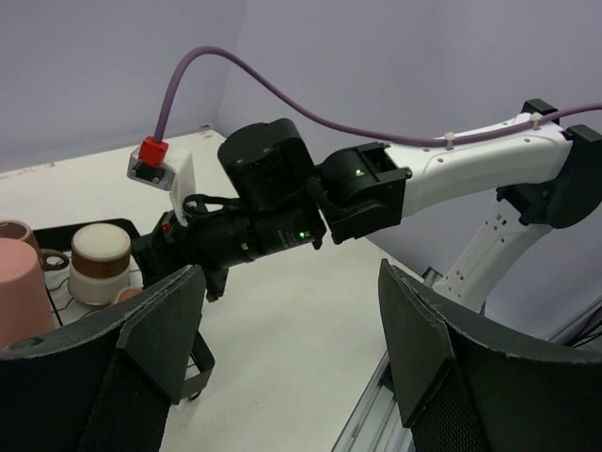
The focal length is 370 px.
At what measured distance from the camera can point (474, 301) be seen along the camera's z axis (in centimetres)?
53.1

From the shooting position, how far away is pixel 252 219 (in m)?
0.34

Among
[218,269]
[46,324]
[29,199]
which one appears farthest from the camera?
[29,199]

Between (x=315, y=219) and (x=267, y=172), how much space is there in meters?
0.07

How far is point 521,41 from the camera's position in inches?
25.98

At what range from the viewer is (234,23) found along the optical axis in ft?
3.00

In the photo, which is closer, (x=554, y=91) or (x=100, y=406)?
(x=100, y=406)

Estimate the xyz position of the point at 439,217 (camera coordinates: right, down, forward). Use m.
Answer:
(0.307, -0.027, 0.846)

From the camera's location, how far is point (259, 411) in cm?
48.8

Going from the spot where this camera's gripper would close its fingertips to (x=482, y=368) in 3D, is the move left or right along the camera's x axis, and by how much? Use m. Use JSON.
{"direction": "right", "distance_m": 0.039}

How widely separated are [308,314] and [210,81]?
0.68 m

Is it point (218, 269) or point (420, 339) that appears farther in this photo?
point (218, 269)

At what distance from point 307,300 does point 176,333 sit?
56.8cm

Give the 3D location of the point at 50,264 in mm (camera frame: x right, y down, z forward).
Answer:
(-342, 47, 483)

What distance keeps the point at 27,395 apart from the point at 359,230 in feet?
0.97

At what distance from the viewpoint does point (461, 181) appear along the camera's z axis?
1.169ft

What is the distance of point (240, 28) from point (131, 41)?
0.32 metres

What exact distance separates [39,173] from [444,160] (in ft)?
2.27

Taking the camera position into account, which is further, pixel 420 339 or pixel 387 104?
pixel 387 104

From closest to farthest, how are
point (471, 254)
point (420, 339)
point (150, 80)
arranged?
1. point (420, 339)
2. point (471, 254)
3. point (150, 80)

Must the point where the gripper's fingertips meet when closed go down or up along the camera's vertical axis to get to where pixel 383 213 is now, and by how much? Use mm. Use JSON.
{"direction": "up", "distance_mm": 38}

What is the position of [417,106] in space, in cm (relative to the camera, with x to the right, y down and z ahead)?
(23.8, -26.3, 79.0)

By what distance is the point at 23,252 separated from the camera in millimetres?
358

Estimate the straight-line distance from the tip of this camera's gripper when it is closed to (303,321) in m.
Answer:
0.51

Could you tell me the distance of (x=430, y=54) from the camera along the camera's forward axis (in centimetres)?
74.2

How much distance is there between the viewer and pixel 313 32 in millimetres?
850

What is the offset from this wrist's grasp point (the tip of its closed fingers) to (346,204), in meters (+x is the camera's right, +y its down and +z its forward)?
(0.043, -0.046, 0.177)
